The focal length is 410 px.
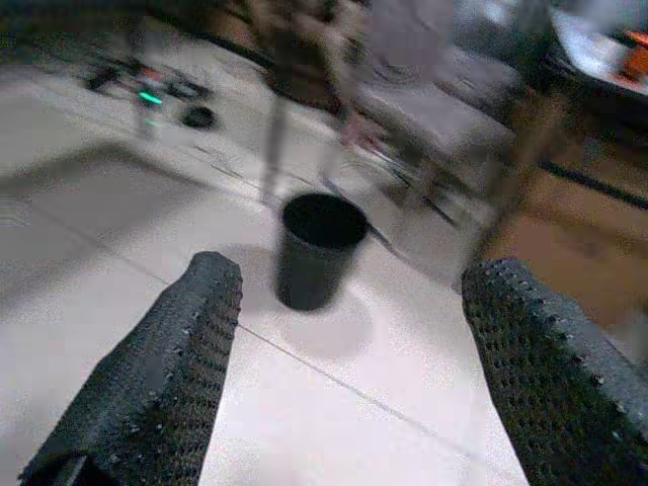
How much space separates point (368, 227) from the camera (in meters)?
1.030

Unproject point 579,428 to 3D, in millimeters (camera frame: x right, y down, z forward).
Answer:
(38, 29, 61)

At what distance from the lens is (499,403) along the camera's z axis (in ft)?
0.281

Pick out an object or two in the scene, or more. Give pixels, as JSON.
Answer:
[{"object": "bin", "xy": [316, 248]}]

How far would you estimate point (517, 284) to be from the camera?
8.1 cm

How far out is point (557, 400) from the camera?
0.216ft

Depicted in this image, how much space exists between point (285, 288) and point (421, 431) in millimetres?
472

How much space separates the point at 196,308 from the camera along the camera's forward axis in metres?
0.072

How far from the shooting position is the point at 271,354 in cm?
100.2

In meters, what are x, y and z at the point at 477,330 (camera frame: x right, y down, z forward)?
(0.036, 0.022, 0.096)

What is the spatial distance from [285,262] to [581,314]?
3.122 feet

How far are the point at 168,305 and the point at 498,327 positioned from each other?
0.215 feet

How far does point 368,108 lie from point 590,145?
627mm

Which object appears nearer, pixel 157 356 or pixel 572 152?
pixel 157 356

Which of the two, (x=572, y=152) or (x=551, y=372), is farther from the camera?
(x=572, y=152)

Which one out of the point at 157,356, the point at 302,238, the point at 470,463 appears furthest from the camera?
the point at 302,238

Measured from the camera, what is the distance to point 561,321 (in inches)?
2.72

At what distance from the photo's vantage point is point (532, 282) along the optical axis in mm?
80
